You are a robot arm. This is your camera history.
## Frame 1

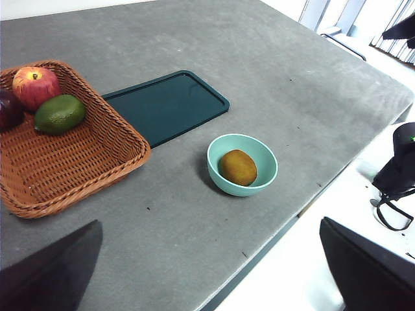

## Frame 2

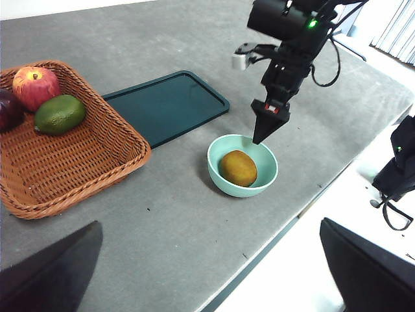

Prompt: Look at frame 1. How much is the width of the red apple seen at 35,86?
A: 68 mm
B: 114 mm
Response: A

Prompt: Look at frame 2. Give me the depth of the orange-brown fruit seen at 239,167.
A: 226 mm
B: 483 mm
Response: B

